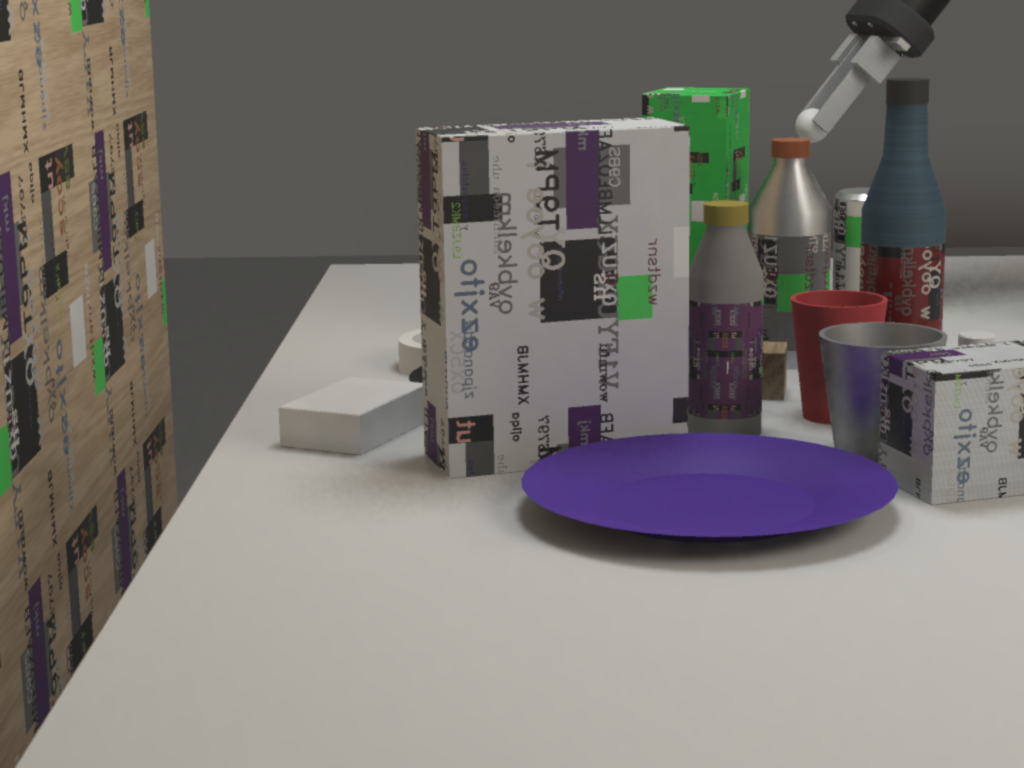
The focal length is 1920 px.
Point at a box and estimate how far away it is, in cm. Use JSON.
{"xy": [351, 415], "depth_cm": 126.6}
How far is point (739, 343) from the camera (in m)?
1.278
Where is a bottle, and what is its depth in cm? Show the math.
Position in the image: (725, 326)
Edge pixels: (724, 432), (727, 201)
Apparent size = sqrt((727 - 724)^2 + (432 - 201)^2) = 231 px
Real size: about 15.5 cm
Depth = focal length * real size / apparent size = 1920 * 15.5 / 231 = 128.8 cm
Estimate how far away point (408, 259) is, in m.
5.811
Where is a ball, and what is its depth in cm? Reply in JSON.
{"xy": [809, 126], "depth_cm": 165.5}
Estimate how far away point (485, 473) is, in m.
1.218
